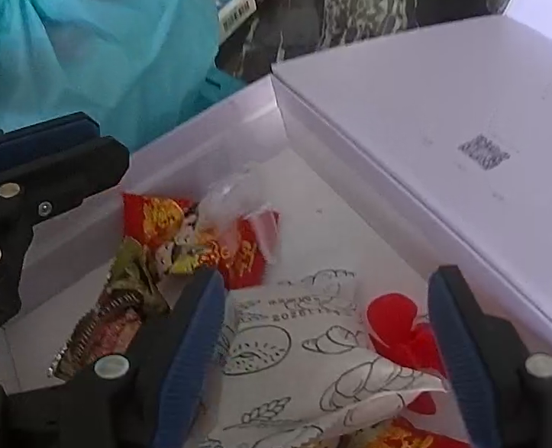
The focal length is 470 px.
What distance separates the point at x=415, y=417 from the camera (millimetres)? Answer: About 186 mm
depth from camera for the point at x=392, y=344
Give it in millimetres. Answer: About 175 mm
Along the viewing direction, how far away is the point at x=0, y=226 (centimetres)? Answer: About 11.1 cm
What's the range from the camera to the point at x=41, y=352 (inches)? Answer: About 9.4 in
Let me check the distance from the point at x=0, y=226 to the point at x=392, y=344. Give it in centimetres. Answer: About 14.2 cm
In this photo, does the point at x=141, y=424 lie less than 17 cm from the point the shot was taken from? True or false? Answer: True
